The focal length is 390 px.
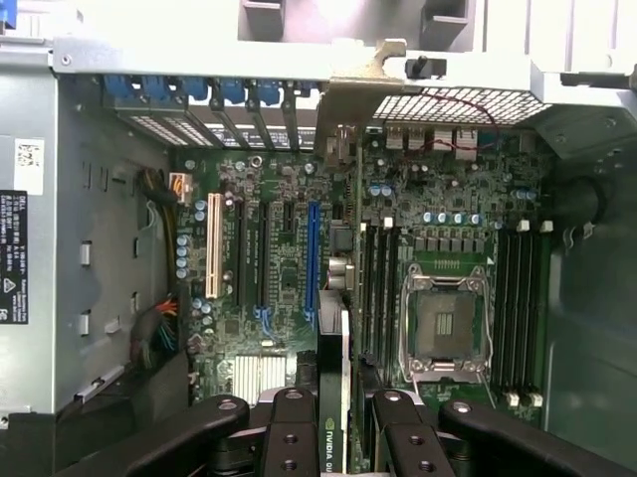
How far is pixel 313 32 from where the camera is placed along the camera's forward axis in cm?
34.4

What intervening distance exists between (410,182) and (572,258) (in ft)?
0.472

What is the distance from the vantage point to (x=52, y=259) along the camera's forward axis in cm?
18.6

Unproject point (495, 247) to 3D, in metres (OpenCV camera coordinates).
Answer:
(0.153, 0.004, 0.337)

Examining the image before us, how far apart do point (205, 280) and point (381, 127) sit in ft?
0.629

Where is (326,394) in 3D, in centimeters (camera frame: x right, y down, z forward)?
(0.3, 5.1, 13.1)

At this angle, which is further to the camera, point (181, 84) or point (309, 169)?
point (309, 169)

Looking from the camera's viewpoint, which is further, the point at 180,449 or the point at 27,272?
the point at 27,272

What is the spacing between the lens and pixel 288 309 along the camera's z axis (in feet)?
1.099

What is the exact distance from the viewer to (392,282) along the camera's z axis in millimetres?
332

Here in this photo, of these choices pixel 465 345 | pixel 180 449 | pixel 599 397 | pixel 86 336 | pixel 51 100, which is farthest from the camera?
pixel 465 345

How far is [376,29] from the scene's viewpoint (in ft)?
1.133

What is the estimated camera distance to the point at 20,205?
18.5 cm

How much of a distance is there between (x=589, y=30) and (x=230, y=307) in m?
0.407

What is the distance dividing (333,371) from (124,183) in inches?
7.73

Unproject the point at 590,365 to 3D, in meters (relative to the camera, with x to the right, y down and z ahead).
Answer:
(0.203, 0.091, 0.288)

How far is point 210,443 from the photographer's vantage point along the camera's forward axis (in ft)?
0.296

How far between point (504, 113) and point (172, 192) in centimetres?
24.2

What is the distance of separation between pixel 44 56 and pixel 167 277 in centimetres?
19.0

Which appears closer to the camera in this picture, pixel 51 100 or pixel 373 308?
pixel 51 100

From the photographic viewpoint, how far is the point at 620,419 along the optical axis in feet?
0.850

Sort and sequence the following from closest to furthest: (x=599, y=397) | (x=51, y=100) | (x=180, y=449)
1. (x=180, y=449)
2. (x=51, y=100)
3. (x=599, y=397)

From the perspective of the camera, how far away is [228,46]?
0.179 metres
